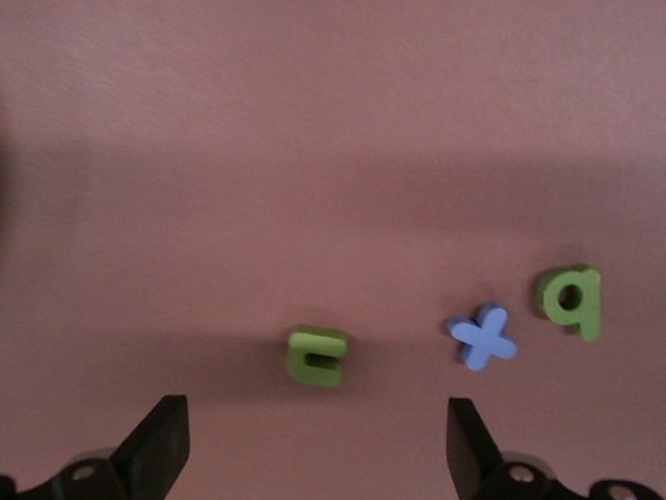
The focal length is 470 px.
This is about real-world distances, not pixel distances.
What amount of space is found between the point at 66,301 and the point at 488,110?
0.621 feet

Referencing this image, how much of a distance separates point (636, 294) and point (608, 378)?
0.136ft

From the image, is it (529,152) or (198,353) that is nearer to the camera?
(529,152)

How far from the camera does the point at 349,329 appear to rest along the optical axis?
203 mm

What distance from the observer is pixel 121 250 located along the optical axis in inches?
7.62

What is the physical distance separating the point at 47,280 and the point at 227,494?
12.8cm

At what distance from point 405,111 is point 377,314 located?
84mm

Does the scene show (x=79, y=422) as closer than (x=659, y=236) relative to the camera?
No

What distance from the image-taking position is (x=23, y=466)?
0.22 m

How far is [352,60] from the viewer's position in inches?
6.90

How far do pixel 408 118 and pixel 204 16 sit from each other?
0.08 meters

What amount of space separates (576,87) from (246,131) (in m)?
0.13

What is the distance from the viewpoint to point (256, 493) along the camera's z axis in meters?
0.23

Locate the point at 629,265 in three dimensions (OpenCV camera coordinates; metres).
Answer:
(0.127, 0.006, 0.196)

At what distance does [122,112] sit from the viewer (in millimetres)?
180

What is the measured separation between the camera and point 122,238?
19.2 centimetres

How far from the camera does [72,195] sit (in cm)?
18.8

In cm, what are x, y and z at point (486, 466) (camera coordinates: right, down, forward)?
(3.8, 5.3, 11.4)

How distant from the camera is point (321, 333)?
0.20m

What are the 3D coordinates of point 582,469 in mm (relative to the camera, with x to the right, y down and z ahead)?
(121, 106, 222)
